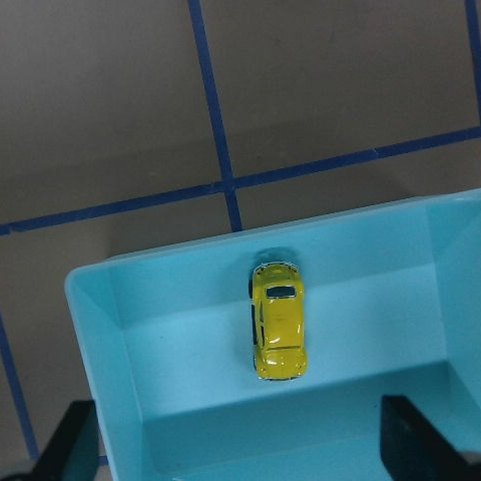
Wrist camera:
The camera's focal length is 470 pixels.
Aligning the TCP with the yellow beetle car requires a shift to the right.
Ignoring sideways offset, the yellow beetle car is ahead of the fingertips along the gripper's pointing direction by 25 centimetres.
